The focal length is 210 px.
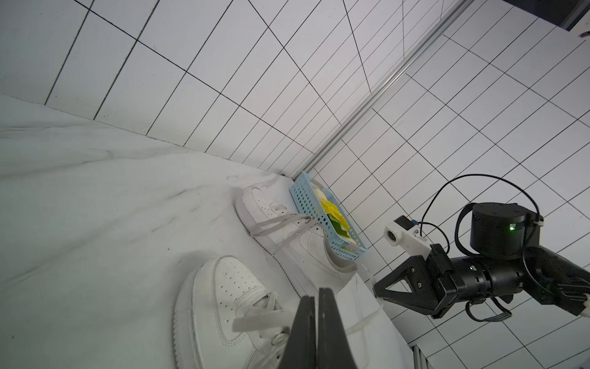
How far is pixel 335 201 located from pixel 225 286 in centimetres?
61.4

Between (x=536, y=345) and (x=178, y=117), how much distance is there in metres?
1.028

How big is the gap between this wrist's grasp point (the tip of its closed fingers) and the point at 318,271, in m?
0.291

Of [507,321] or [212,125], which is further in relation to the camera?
[507,321]

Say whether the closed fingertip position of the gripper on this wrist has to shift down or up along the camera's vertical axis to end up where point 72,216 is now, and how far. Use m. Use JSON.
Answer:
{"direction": "up", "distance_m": 0.020}

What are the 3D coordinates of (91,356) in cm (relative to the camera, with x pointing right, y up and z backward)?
(-17.1, -12.7, -16.4)

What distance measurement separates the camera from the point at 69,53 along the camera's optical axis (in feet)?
0.831

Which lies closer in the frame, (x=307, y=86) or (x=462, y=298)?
(x=462, y=298)

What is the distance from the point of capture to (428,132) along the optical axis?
2.328 ft

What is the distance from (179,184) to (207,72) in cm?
19.9

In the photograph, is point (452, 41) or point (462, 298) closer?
point (462, 298)

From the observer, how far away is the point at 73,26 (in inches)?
9.58

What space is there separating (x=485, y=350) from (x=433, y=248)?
590mm

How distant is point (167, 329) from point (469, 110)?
0.885 meters

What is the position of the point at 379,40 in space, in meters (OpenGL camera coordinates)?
(0.221, 0.402, -0.613)

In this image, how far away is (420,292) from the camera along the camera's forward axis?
0.886 ft

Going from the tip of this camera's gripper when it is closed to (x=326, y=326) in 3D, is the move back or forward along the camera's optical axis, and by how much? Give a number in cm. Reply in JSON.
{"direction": "back", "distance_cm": 2.5}

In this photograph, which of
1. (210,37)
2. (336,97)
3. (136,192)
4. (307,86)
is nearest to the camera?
(136,192)

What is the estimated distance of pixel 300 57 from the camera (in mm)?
492

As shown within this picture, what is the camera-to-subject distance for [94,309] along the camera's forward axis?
7.17 inches

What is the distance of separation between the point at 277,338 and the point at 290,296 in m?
0.187

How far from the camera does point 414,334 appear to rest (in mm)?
681

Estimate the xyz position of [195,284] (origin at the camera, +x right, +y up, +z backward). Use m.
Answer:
(-0.123, -0.105, -0.231)

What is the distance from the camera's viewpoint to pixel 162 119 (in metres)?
0.389

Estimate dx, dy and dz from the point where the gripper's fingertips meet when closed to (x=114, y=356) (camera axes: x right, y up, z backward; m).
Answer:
(-0.161, -0.084, -0.078)

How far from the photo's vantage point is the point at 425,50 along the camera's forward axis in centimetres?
73.4

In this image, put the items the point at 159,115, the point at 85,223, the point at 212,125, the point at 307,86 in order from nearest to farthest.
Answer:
the point at 85,223, the point at 159,115, the point at 212,125, the point at 307,86
